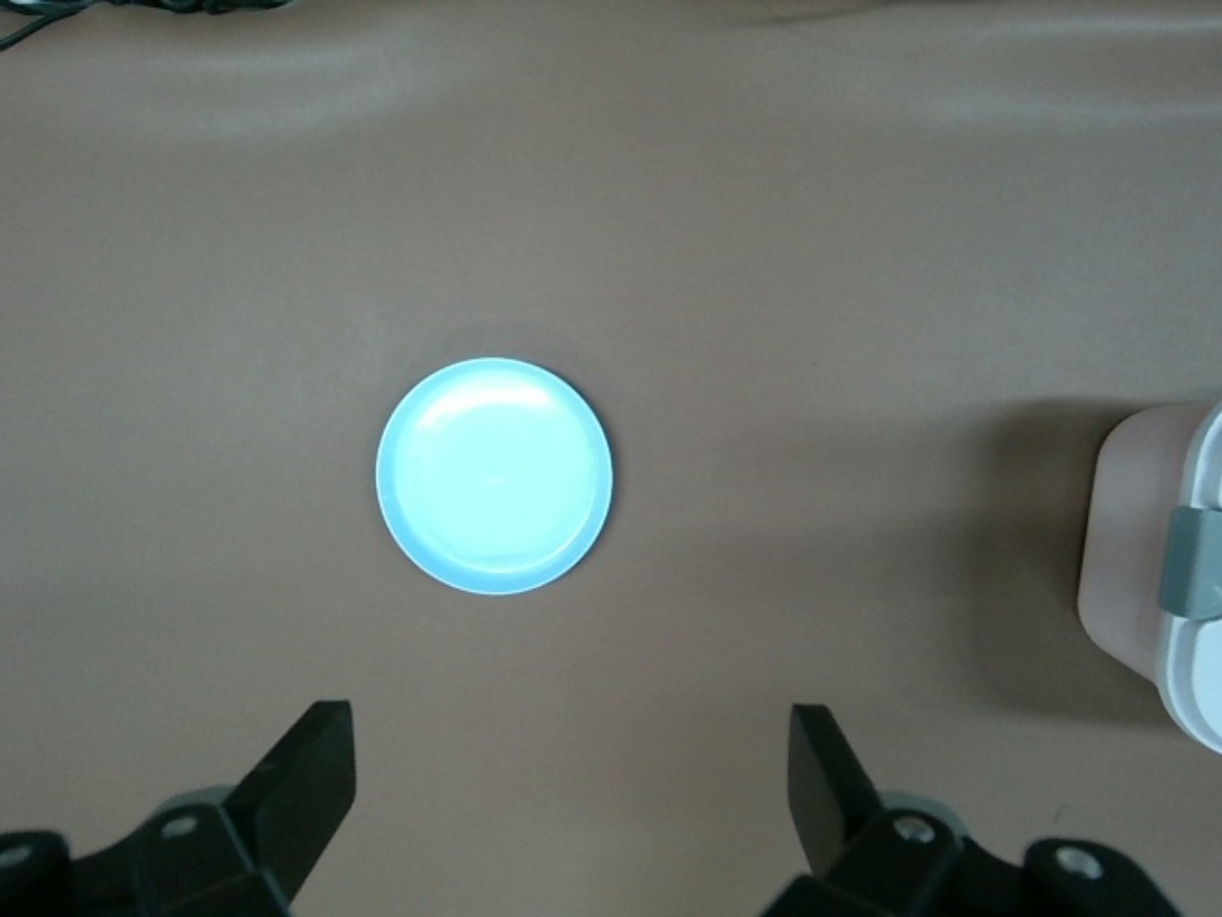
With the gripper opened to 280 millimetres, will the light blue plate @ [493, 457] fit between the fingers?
Yes
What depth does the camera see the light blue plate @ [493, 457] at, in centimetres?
58.9 centimetres
